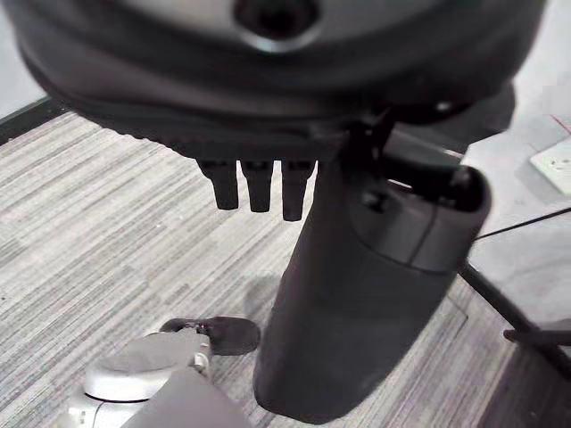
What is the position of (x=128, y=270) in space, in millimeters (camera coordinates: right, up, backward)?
(-320, -96, -544)

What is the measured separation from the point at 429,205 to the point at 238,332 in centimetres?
54.8

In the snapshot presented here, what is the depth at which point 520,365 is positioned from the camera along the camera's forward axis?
0.64m

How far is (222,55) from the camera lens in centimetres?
3.9

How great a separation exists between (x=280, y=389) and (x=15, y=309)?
0.65 metres

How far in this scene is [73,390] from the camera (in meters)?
0.47

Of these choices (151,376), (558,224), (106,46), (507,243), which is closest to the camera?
(106,46)

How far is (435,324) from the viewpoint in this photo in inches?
24.60

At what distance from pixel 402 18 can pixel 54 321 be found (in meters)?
0.67

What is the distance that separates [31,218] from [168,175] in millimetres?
275

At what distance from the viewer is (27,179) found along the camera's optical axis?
1.838 feet

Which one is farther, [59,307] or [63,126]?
[63,126]

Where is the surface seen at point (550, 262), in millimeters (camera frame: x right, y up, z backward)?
(516, -77, -522)

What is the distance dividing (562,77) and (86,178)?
0.83m

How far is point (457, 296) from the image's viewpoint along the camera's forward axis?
65.8cm

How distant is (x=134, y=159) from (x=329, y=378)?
67.6 cm

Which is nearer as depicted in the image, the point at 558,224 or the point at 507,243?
the point at 558,224

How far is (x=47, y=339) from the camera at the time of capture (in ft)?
1.59

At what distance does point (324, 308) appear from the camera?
6.3 centimetres

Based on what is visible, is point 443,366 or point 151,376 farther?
point 443,366

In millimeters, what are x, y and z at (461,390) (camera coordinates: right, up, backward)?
(385, -370, -591)

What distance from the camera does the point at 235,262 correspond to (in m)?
0.59

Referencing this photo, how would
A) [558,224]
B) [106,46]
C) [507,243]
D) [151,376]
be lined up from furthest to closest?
[507,243]
[558,224]
[151,376]
[106,46]
